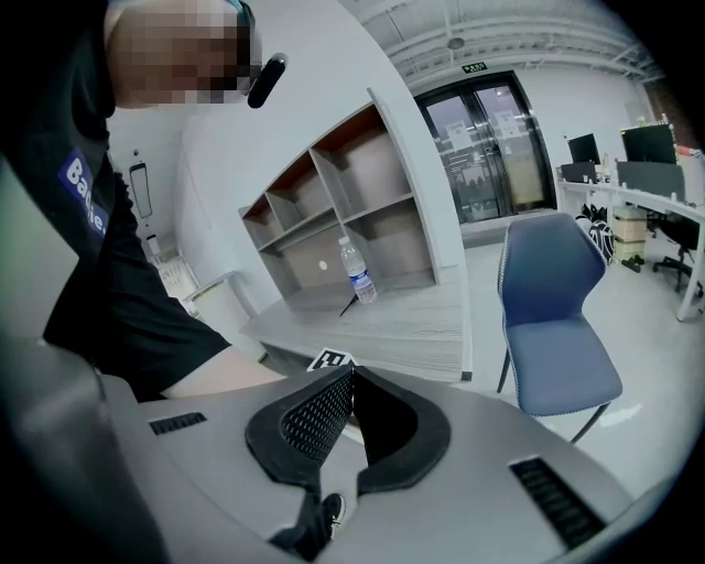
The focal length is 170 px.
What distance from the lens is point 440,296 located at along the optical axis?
423 millimetres

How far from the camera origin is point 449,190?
1.416ft

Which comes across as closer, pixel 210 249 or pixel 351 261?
pixel 351 261

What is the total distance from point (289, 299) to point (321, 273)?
25.2 cm

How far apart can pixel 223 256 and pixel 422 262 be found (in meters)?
1.872

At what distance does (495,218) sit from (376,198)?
116.35 inches

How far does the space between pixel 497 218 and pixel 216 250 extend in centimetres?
406.7

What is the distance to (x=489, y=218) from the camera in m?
2.290

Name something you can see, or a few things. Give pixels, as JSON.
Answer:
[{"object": "water bottle", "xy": [356, 271]}]

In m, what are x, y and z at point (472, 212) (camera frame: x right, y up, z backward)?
(2.069, 1.245, -2.427)

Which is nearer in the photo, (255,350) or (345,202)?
(345,202)

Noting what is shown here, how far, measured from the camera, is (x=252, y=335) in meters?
0.673

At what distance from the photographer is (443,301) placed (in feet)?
1.313

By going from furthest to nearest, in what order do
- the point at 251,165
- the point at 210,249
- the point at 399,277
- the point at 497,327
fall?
1. the point at 210,249
2. the point at 497,327
3. the point at 251,165
4. the point at 399,277

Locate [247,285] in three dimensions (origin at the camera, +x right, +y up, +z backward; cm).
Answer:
(-105.7, -2.7, -149.5)

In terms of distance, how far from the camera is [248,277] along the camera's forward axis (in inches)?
54.48

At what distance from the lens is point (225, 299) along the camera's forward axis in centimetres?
111.4

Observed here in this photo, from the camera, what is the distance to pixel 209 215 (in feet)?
4.113
